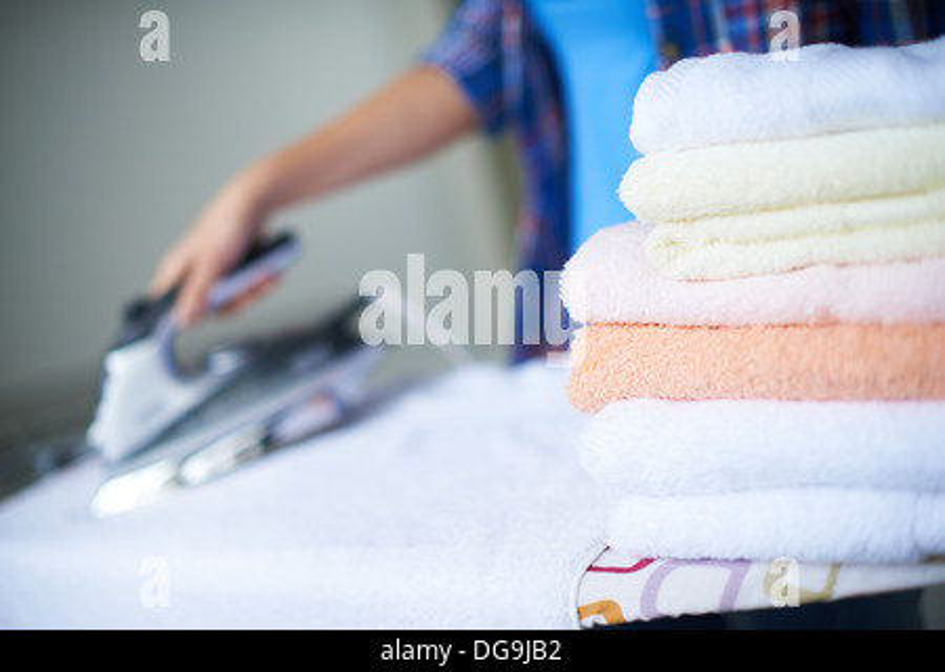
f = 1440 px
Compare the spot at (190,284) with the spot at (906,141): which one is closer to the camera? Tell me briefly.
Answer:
The spot at (906,141), by the look of it.
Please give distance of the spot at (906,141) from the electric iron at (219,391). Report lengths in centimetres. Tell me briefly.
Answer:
roughly 62.9 centimetres
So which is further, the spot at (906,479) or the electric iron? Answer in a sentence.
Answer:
The electric iron is deeper.
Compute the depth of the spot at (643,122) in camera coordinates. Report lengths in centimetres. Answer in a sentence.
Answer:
Its depth is about 80.6 centimetres.
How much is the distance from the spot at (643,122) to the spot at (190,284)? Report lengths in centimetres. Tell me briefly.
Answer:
Straight line: 55.7 centimetres.
